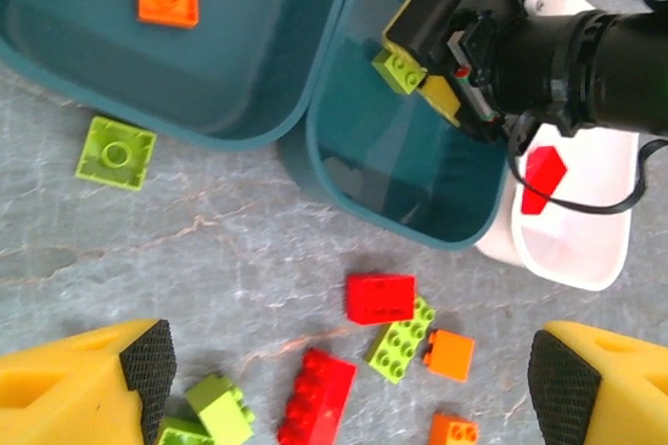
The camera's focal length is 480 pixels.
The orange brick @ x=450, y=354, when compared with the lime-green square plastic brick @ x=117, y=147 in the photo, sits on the right.
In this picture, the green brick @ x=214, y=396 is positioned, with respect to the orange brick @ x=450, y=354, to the left.
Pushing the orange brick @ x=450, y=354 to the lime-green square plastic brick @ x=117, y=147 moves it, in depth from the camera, closer
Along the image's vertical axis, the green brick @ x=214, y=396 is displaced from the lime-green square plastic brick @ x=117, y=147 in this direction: down.
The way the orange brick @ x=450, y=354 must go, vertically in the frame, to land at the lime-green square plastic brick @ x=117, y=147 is up.
